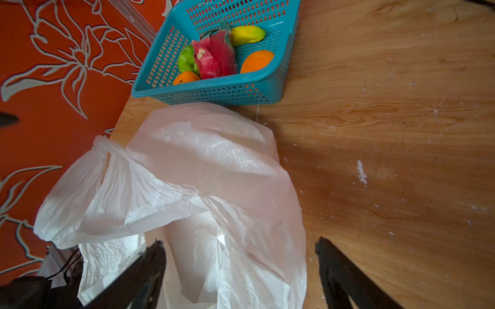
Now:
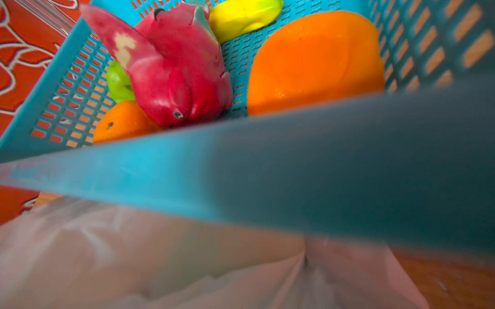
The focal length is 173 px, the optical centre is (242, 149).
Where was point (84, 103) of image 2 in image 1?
[164, 70]
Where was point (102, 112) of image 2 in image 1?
[171, 76]
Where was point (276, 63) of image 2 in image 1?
[249, 64]
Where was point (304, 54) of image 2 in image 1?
[256, 63]
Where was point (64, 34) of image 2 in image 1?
[130, 20]
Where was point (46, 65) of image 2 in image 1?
[119, 41]
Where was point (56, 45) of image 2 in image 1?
[124, 28]
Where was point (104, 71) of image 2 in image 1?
[173, 54]
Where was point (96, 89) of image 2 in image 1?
[169, 63]
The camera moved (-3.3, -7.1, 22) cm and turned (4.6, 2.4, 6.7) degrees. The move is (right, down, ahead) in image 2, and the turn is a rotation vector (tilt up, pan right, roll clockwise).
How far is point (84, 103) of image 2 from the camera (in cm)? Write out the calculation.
Same point in image 1: (164, 70)
Lens distortion: small, but non-square pixels can throw off triangulation
Depth ≈ 21.7 cm
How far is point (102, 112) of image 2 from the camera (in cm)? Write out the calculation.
Same point in image 1: (171, 76)
Lens distortion: small
With the camera's turn undone = (171, 76) rotated by (-4.6, -2.4, -6.7) degrees = (157, 100)
Shift in x = 157 - 102 = 55 px
Pixels from centre = 157 - 242 = -85 px
Depth = (focal length × move right - pixels from centre × move ahead) / shift = (173 × (-3.3) - (-85) × 22) / 55 = (-570.9 - (-1870)) / 55 = 1299.1 / 55 = 23.6 cm
